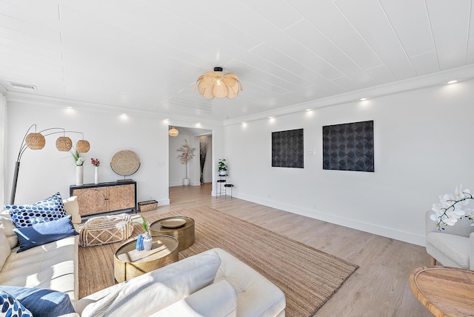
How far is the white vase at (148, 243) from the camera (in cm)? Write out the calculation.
Edges: (148, 234), (148, 251)
Actual size ≈ 18.9 cm
Size in the image = 251 - 234 = 17 px
Focal length ≈ 200 px
Distance from the camera = focal length · actual size / size in the image = 200 · 18.9 / 17 = 222.4 cm
